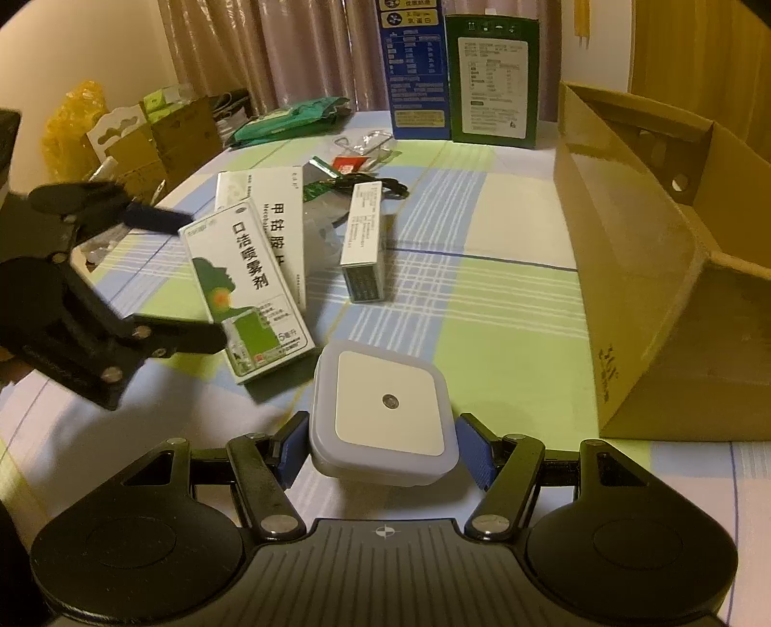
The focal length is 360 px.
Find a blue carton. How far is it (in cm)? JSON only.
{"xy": [410, 24], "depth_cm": 35.5}
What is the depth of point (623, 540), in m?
0.045
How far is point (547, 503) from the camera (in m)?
0.148
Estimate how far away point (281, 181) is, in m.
0.262
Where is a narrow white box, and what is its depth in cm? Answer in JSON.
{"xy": [362, 264], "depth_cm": 25.0}
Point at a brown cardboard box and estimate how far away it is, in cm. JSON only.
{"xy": [665, 199], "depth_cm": 10.9}
